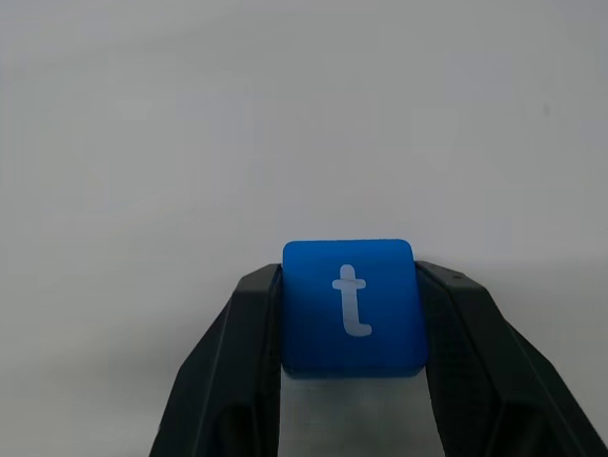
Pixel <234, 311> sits 7.1 cm from the camera.
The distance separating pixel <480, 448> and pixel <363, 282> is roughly 3.9 cm.
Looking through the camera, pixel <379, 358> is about 8.6 cm away.
